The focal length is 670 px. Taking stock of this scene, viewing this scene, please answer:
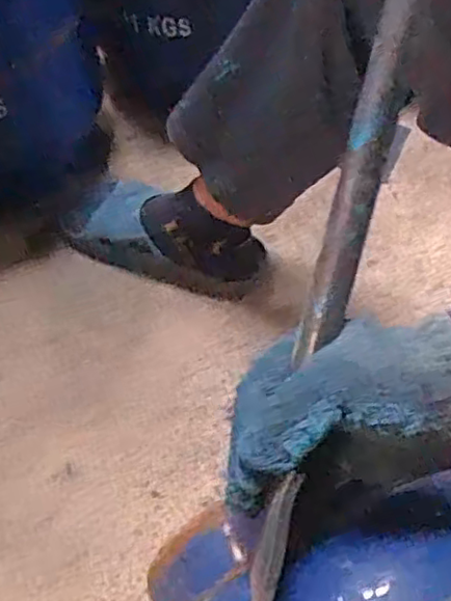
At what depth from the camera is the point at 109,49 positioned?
825 millimetres

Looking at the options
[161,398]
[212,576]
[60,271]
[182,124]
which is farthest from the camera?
[60,271]

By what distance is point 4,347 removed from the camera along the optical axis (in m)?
0.789

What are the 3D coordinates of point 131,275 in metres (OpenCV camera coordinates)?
(-0.116, -0.031, 0.829)

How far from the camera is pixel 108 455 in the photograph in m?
0.712

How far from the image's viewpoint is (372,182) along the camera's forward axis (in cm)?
31.7

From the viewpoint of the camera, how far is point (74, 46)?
79.9 cm

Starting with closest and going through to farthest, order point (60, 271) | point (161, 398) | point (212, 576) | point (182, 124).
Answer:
point (212, 576) → point (182, 124) → point (161, 398) → point (60, 271)

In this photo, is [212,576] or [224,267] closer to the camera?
[212,576]

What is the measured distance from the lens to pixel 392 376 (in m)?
0.315

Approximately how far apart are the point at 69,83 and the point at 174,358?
0.376 meters

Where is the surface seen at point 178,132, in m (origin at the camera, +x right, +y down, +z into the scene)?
(-0.048, -0.171, 0.668)

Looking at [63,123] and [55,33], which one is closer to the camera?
[55,33]

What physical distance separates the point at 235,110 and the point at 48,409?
38.1 cm

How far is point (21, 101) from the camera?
32.19 inches

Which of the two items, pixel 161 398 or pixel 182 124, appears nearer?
pixel 182 124

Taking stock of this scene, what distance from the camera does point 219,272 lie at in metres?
0.785

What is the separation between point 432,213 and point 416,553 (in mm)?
578

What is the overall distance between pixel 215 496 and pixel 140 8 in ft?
1.873

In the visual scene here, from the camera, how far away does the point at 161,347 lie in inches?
30.49

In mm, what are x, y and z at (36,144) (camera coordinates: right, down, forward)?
(-246, -204, 865)

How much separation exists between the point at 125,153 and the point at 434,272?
443 millimetres

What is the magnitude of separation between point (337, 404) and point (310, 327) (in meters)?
0.041
